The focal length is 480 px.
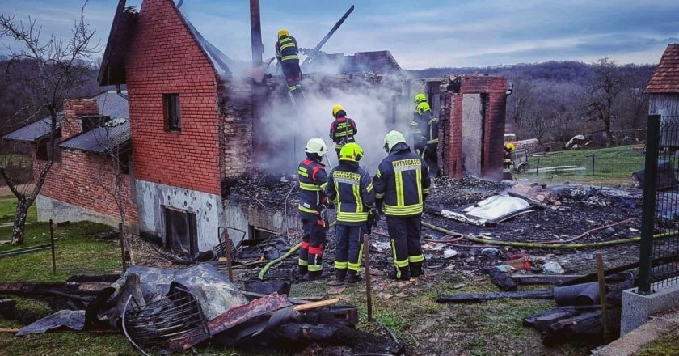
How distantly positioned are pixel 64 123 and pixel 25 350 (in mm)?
12656

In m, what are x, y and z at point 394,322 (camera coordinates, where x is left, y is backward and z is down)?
(-0.58, -5.11, 1.52)

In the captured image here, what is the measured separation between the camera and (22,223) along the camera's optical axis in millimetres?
13383

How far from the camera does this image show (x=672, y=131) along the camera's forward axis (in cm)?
429

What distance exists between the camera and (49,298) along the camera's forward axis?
6.94m

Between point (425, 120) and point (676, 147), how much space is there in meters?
7.76

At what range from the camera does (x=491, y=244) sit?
7.59 metres

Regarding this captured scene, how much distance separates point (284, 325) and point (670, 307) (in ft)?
11.3

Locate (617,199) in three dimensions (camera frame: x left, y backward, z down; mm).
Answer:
(-5900, -10289, 455)

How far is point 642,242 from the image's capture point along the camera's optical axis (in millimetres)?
4102

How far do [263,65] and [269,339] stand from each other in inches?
334

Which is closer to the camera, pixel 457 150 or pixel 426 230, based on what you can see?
pixel 426 230

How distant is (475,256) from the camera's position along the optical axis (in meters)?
7.22

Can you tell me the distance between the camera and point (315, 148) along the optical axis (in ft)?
22.9

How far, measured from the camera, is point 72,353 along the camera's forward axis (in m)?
5.10

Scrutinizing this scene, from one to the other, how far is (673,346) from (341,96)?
398 inches

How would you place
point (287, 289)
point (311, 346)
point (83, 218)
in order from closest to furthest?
point (311, 346) → point (287, 289) → point (83, 218)

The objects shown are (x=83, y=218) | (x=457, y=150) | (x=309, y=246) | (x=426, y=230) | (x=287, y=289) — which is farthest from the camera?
(x=83, y=218)

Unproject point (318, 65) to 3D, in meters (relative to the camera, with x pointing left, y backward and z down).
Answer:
(0.64, -14.49, -3.35)

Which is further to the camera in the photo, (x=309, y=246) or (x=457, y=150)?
(x=457, y=150)

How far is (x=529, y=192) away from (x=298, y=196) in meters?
5.04

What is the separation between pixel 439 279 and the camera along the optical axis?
252 inches

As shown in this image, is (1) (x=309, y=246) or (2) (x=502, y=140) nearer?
(1) (x=309, y=246)
